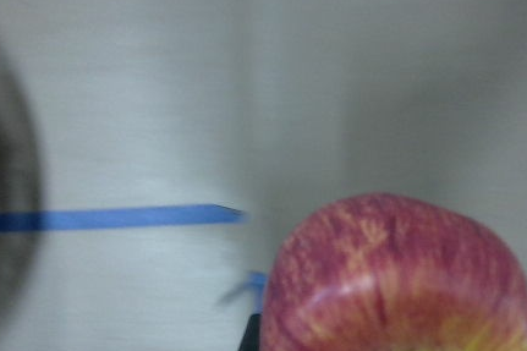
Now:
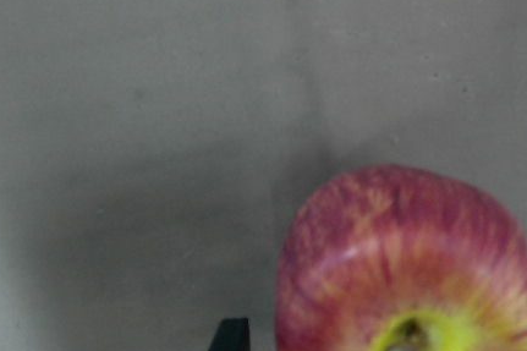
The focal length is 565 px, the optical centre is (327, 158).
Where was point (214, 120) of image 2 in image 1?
out of view
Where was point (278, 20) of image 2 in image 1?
out of view
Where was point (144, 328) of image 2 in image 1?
out of view
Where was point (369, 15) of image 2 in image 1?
out of view
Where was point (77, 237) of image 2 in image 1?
out of view
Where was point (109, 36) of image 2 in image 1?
out of view
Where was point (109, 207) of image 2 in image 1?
out of view
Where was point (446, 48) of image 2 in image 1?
out of view
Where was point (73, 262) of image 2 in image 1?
out of view
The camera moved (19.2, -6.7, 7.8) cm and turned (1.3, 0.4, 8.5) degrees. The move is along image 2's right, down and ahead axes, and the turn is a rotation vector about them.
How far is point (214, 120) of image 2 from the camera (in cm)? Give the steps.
In image 1: out of view, so can't triangulate
Estimated depth ≈ 16.5 cm
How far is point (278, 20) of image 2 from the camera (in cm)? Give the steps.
In image 1: out of view, so can't triangulate
Estimated depth ≈ 16.1 cm
